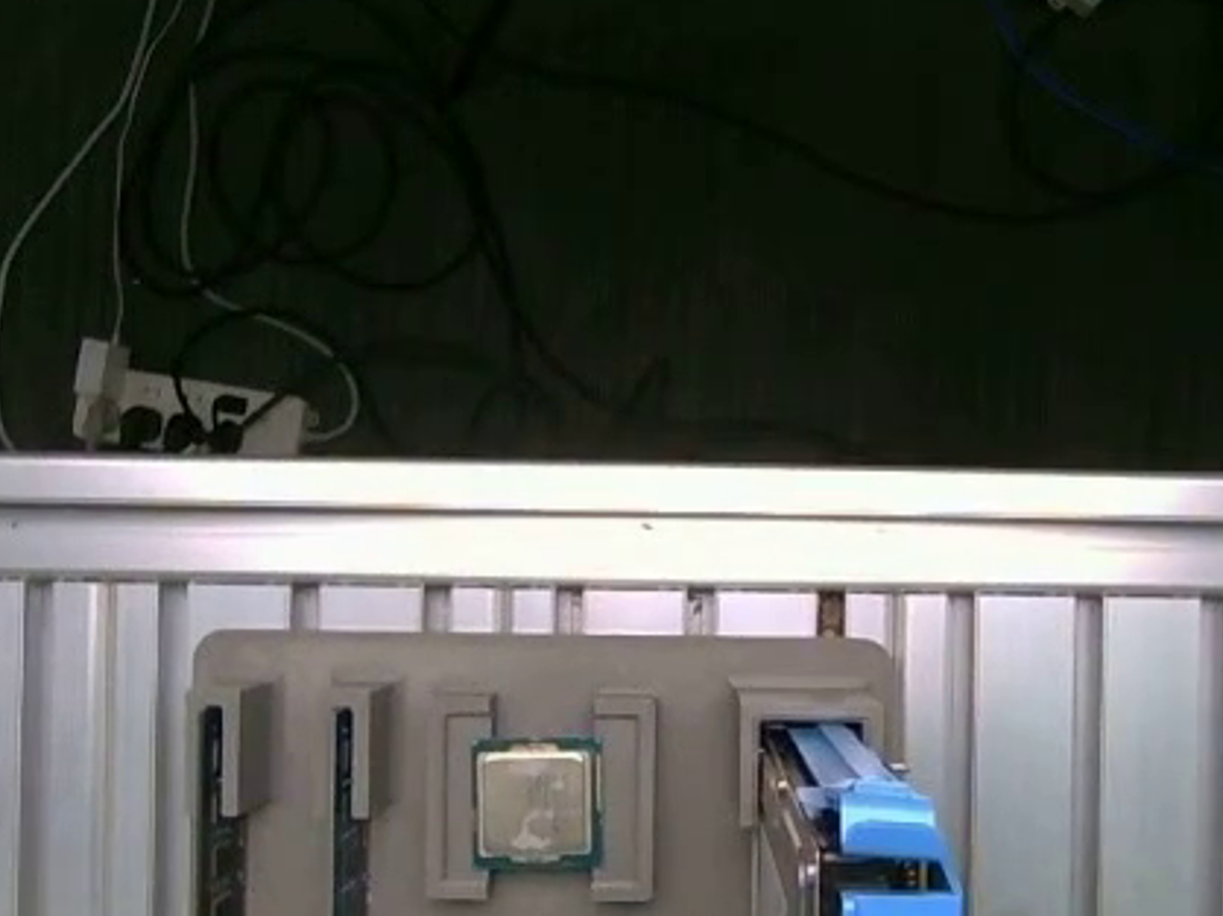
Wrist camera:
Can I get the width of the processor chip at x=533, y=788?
3.5 centimeters

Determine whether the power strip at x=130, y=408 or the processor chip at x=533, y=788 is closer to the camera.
The processor chip

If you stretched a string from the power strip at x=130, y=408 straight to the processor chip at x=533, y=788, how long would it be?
101.2 centimeters

